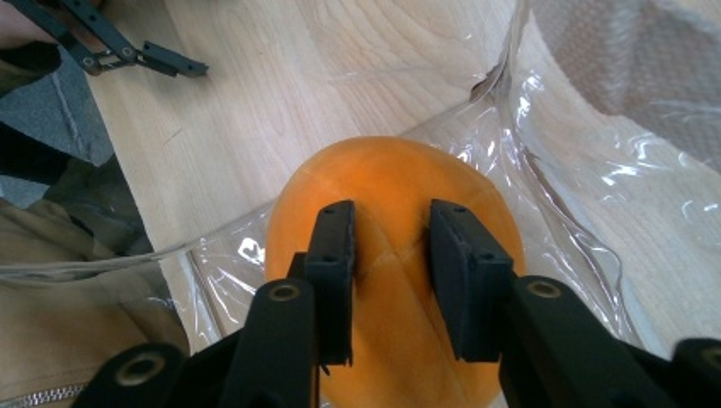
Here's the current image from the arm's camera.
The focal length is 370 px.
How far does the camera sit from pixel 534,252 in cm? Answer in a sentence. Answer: I'd estimate 22 cm.
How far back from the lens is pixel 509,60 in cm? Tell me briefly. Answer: 23 cm.
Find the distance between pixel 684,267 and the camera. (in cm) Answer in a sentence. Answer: It's roughly 20 cm from the lens.
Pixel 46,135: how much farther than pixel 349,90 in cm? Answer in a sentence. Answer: Depth difference is 76 cm.
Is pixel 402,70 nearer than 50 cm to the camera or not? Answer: yes
